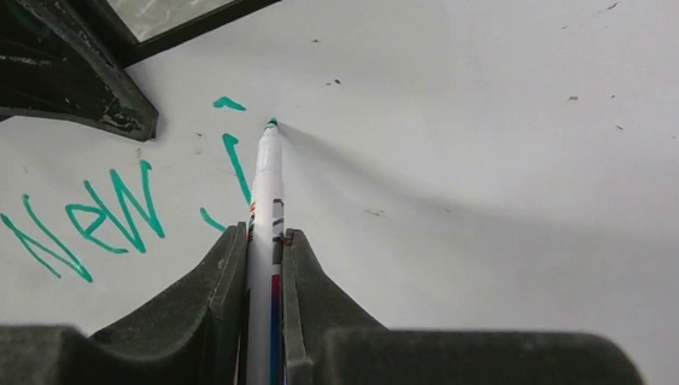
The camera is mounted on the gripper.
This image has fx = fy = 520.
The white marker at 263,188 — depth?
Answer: 154 mm, roughly.
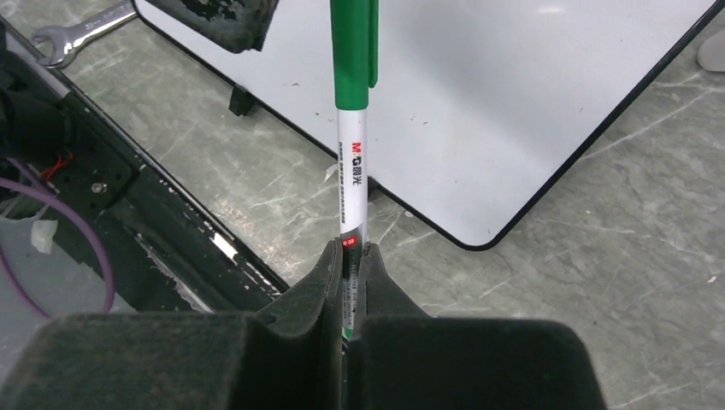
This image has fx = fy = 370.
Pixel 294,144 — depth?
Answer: 375 mm, roughly.
